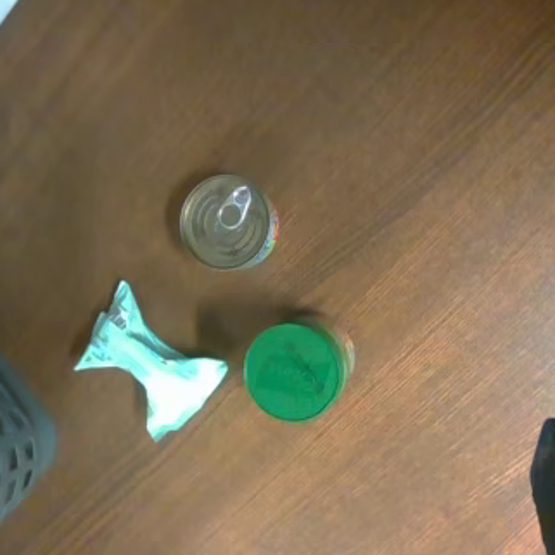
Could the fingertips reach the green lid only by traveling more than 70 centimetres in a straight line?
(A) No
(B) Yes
(A)
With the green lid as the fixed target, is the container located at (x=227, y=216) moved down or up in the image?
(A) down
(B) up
(A)
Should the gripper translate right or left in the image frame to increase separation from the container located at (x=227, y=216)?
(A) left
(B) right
(B)
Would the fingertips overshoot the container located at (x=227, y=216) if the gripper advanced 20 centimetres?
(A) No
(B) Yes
(A)
